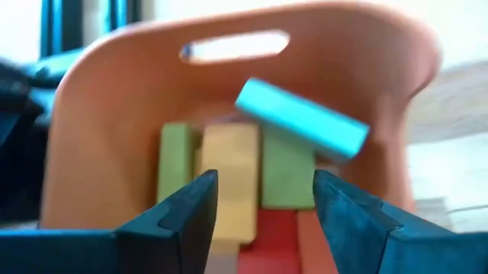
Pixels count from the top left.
Query: If a horizontal line sweeps down the photo from its top edge, which would it touch first, the small teal block @ (334, 132) or the red block @ (270, 256)?
Result: the small teal block
Query: Should a gripper that must stay clear of the small teal block @ (334, 132) avoid moving right from the yellow block @ (231, 139), as seen by the camera?
Result: yes
Query: If you sort the yellow block @ (231, 139) and the small teal block @ (334, 132) by x ascending, which is at index 0, the small teal block @ (334, 132) or the yellow block @ (231, 139)?
Result: the yellow block
